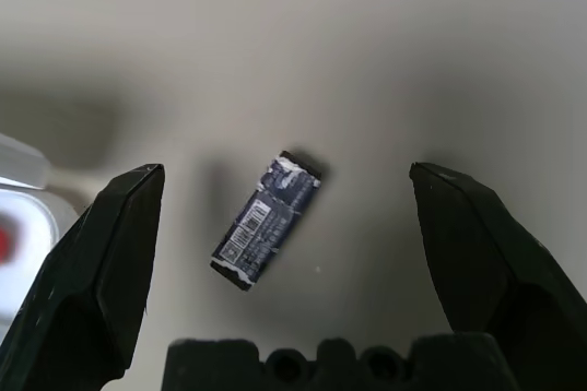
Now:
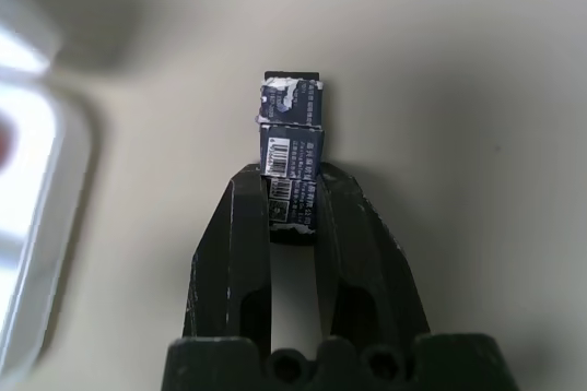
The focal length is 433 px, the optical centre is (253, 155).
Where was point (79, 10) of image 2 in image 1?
[63, 116]
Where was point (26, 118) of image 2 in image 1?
[28, 217]
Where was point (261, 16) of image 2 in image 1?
[216, 104]
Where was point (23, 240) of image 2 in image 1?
hidden
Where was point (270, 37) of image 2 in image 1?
[226, 121]
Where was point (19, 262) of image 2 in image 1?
hidden
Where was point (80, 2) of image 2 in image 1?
[63, 109]
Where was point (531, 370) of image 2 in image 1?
out of view
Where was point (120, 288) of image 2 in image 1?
hidden
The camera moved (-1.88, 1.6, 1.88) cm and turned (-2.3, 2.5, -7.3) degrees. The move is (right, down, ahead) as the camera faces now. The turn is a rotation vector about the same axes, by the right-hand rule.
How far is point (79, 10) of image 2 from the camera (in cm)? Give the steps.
In image 1: (63, 116)
Lens distortion: small
Without the rotation = (63, 116) rotated by (2.3, -2.5, 7.3) degrees = (47, 72)
Disparity in y = 72 - 10 = 62 px
Pixels from centre = 72 - 155 = -83 px
Depth = (focal length · move down - pixels from centre · move ahead) / disparity = (433 · 1.6 - (-83) · 1.88) / 62 = (692.8 - (-156.04)) / 62 = 848.84 / 62 = 13.7 cm
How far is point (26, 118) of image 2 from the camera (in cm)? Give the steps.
In image 1: (28, 217)
Lens distortion: small
Without the rotation = (28, 217) rotated by (2.3, -2.5, 7.3) degrees = (-1, 170)
Disparity in y = 170 - 118 = 52 px
Pixels from centre = 170 - 155 = 15 px
Depth = (focal length · move down - pixels from centre · move ahead) / disparity = (433 · 1.6 - 15 · 1.88) / 52 = (692.8 - 28.2) / 52 = 664.6 / 52 = 12.8 cm
